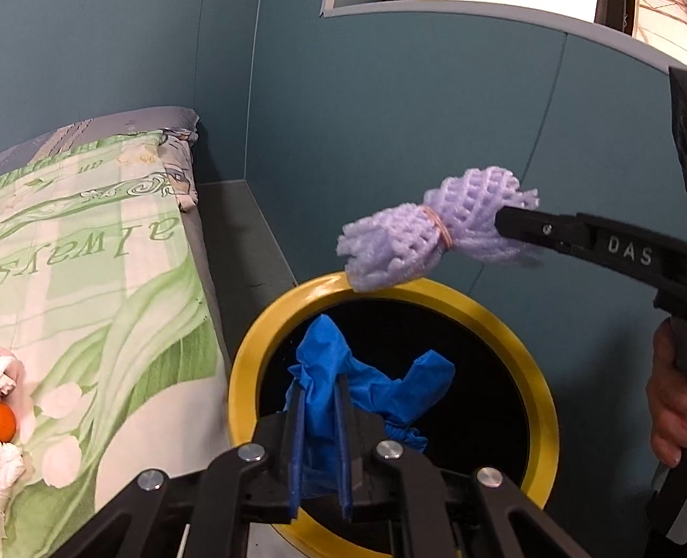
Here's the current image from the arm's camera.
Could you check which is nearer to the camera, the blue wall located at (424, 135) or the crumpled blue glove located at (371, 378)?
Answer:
the crumpled blue glove
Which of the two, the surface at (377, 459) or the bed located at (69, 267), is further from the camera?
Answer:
the bed located at (69, 267)
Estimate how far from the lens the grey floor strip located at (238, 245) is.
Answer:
around 1226 millimetres
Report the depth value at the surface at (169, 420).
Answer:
around 229 millimetres
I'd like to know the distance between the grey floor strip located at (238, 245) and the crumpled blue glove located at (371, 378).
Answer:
around 1189 millimetres
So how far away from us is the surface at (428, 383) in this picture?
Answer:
around 116 millimetres
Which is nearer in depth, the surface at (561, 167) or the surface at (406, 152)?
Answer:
the surface at (561, 167)
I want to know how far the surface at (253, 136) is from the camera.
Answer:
around 1438 millimetres
